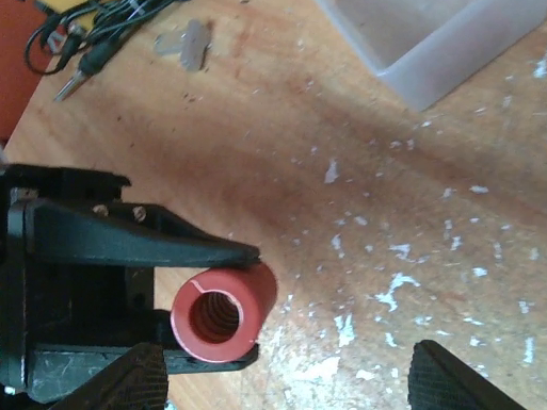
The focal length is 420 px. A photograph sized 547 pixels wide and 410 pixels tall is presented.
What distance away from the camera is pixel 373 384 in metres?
0.252

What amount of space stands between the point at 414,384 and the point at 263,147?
270 mm

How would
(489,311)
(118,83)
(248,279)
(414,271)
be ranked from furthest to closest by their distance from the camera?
1. (118,83)
2. (414,271)
3. (489,311)
4. (248,279)

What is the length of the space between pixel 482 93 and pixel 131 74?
36.9cm

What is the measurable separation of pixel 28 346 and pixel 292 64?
0.919 feet

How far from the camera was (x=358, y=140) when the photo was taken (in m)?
0.297

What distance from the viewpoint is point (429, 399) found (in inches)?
3.17

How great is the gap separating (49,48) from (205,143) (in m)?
0.368

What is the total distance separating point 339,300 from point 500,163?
132 millimetres

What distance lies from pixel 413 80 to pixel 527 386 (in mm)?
176

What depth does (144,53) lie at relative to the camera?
1.532ft

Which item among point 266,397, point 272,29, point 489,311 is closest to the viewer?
point 489,311

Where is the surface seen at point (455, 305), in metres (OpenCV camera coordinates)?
(0.107, 0.059, 0.237)

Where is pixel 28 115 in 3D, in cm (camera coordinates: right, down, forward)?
(-34.4, -12.5, 59.0)

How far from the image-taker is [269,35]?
1.210 feet

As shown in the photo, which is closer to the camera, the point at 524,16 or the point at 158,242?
the point at 158,242

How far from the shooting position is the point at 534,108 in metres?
0.238

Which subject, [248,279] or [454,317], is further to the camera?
[454,317]

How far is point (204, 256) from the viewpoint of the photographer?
14.0cm

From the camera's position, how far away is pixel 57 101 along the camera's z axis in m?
0.553

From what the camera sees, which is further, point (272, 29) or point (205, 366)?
point (272, 29)

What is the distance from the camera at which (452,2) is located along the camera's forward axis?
0.280 meters

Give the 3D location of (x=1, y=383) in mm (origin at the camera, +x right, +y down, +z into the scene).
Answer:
(-103, 68, 156)
